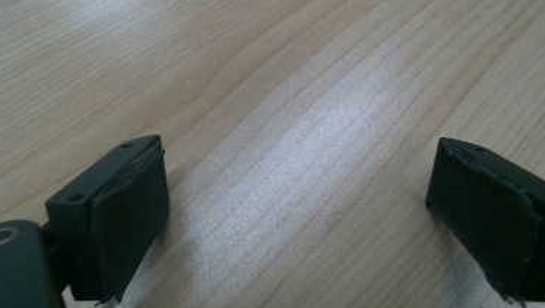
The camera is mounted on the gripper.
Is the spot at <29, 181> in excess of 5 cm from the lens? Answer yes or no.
yes
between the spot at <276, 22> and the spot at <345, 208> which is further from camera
The spot at <276, 22> is farther.
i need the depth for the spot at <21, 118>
Around 11.4 cm.
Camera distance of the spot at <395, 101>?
11.9 cm or so.
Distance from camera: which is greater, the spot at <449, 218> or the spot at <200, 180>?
Farther: the spot at <200, 180>
